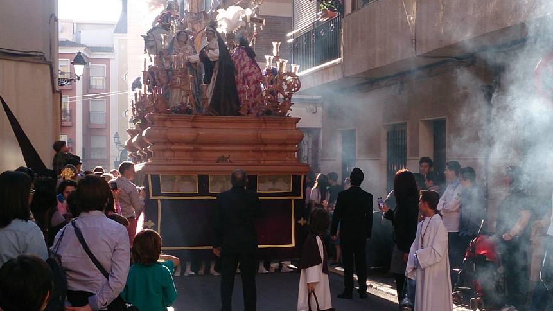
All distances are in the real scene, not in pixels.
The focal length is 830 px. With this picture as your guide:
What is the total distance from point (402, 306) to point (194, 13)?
7515mm

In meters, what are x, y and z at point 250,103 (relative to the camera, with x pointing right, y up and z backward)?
(-0.45, 0.89, -14.56)

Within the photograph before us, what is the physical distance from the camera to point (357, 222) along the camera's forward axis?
38.7ft

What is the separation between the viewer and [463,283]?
11491mm

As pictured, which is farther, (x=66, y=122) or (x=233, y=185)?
(x=66, y=122)

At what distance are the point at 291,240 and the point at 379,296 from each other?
7.82 feet

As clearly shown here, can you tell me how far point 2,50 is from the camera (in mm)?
12636

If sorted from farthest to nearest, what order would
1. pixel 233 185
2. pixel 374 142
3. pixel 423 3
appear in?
pixel 374 142, pixel 423 3, pixel 233 185

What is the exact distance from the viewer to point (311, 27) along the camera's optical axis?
2105 centimetres

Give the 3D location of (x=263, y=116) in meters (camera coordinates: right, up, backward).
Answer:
(-0.22, 0.67, -14.43)

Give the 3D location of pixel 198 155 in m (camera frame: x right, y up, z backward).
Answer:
(-1.27, 0.00, -13.86)

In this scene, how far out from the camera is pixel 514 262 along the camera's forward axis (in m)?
10.2

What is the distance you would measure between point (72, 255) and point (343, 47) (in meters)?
12.4

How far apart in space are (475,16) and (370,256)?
5120 mm

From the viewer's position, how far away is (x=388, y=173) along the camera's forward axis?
1703 cm

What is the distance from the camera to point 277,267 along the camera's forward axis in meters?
14.6

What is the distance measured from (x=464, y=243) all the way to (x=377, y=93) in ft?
20.5

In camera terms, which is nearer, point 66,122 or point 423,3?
point 423,3

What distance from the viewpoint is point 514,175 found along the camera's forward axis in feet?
34.1

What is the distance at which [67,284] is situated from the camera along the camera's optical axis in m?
5.31

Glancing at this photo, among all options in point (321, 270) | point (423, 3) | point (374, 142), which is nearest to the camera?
point (321, 270)

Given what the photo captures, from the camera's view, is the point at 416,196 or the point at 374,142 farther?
the point at 374,142

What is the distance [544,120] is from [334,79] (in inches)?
301
